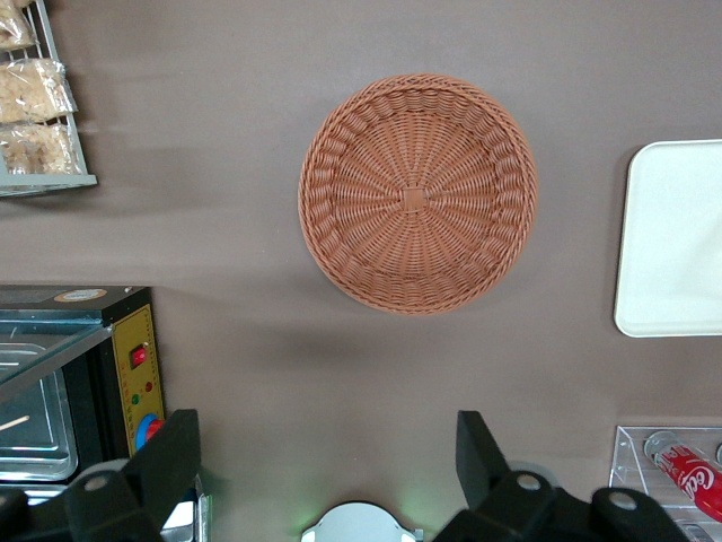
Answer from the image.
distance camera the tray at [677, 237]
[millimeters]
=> Relative to the camera, the tray at [677, 237] sits at a depth of 591 mm.
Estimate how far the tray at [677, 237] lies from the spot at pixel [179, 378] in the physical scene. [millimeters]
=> Measured in 3D, the distance from the spot at pixel [179, 378] to the tray at [677, 237] is 745 mm.
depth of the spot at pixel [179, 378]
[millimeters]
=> In camera coordinates, the spot at pixel [179, 378] has a depth of 672 mm.
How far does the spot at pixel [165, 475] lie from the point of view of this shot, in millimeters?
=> The camera sees the spot at pixel [165, 475] at a depth of 123 mm.
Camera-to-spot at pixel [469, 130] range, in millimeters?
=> The range from the camera to the spot at pixel [469, 130] is 555 mm.
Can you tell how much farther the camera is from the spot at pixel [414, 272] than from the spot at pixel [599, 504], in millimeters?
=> The depth of the spot at pixel [414, 272] exceeds that of the spot at pixel [599, 504] by 510 mm.
